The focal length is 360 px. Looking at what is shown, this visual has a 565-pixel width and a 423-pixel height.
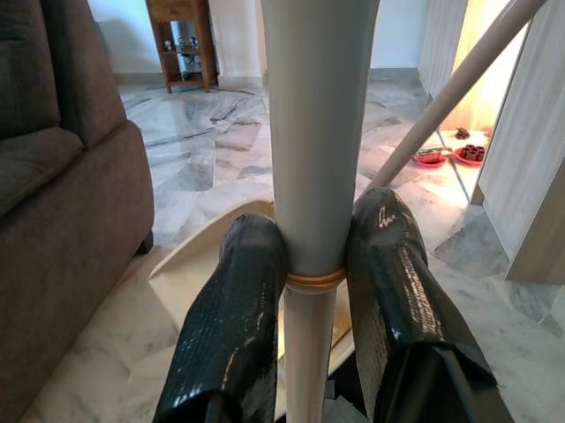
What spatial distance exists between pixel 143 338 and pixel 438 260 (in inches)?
35.76

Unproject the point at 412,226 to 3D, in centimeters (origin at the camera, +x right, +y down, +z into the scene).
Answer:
(3.6, 0.5, 10.1)

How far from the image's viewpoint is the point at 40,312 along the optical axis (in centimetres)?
77.5

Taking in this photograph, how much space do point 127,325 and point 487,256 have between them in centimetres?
111.4

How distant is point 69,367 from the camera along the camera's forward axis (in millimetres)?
914

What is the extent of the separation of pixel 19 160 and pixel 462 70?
86.3cm

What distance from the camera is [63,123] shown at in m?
0.845

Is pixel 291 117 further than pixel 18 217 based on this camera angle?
No

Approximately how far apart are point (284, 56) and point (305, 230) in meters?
0.041

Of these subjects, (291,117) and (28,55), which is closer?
(291,117)

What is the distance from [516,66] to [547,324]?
757 mm

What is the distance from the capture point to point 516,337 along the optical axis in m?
0.906

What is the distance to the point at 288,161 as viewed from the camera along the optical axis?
0.082m

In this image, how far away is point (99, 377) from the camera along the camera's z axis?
88.7cm

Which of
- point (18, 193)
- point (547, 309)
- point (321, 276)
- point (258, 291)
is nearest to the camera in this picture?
point (258, 291)

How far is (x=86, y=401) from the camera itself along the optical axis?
2.779ft

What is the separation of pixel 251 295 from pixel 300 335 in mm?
65

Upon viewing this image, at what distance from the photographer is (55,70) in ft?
2.688

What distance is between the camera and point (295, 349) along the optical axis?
5.13 inches

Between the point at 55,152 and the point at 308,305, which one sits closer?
the point at 308,305

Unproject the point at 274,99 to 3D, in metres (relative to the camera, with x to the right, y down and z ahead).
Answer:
(-0.002, -0.024, 0.077)

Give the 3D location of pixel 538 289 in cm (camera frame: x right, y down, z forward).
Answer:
(73.1, 23.1, 102.3)

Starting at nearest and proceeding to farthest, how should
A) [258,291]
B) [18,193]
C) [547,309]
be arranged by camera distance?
1. [258,291]
2. [18,193]
3. [547,309]
